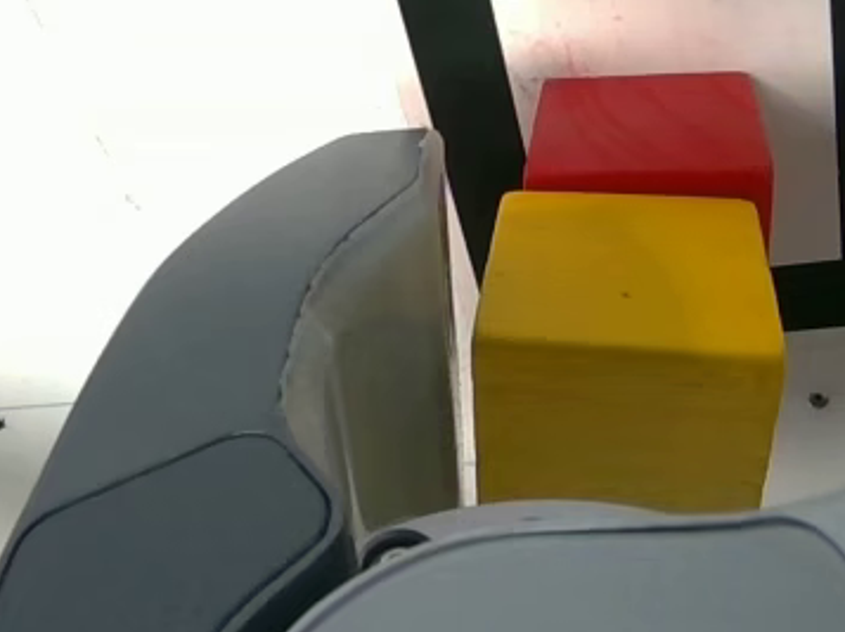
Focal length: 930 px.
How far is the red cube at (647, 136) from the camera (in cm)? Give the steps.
True size ~ 4.4 cm
Edge pixels: (537, 111), (770, 164)
Apparent size = sqrt((770 - 537)**2 + (164 - 111)**2) = 239 px
Depth = focal length * true size / apparent size = 930 * 4.4 / 239 = 17.1 cm
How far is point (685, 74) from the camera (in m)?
0.18
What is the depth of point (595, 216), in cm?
14.2
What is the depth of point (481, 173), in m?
0.20
